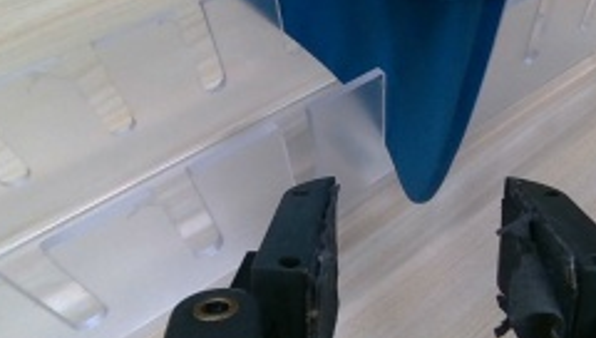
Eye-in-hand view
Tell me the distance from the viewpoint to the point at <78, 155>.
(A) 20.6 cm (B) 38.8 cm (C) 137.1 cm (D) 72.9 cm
(A)
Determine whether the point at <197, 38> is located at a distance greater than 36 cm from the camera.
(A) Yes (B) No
(B)
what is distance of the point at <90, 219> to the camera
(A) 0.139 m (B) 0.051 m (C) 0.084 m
(A)
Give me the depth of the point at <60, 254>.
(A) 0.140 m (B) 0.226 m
(A)
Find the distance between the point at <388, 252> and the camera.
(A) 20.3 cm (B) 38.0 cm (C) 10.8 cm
(A)
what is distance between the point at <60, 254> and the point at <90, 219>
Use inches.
0.5 in
